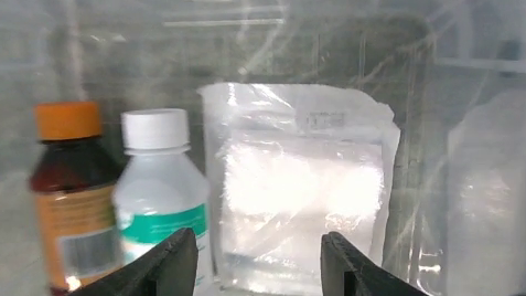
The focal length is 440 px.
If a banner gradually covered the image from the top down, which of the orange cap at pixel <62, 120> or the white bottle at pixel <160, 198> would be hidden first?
The orange cap.

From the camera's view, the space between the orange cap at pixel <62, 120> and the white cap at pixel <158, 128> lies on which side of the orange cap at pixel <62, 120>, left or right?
Right.

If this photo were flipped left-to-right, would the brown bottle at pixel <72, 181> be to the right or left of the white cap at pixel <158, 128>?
Right.

